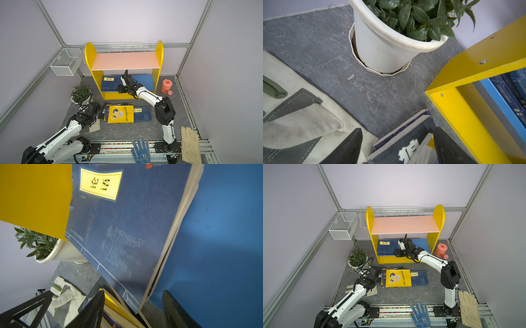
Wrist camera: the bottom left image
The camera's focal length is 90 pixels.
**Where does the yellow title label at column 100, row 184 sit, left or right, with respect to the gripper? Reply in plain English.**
To line up with the yellow title label at column 100, row 184, the gripper must shift left.

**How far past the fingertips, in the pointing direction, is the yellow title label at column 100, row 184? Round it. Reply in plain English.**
The forward offset of the yellow title label at column 100, row 184 from the gripper's fingertips along the tool axis is 0.09 metres.

